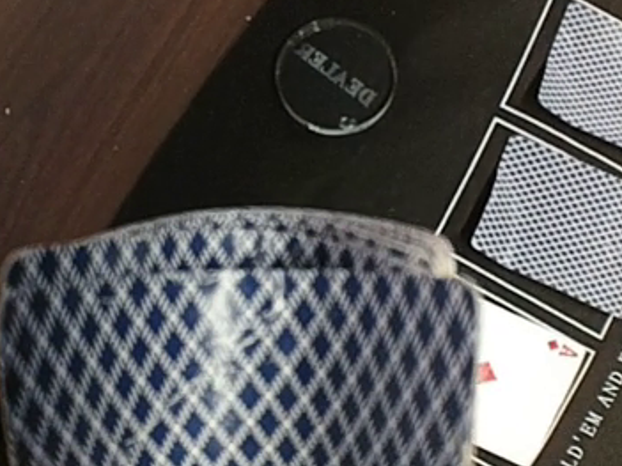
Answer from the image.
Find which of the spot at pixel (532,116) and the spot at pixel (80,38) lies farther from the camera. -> spot at pixel (80,38)
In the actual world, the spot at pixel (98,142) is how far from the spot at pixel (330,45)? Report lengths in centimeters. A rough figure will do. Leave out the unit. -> 14
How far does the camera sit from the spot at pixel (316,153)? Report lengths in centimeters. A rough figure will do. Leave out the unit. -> 29
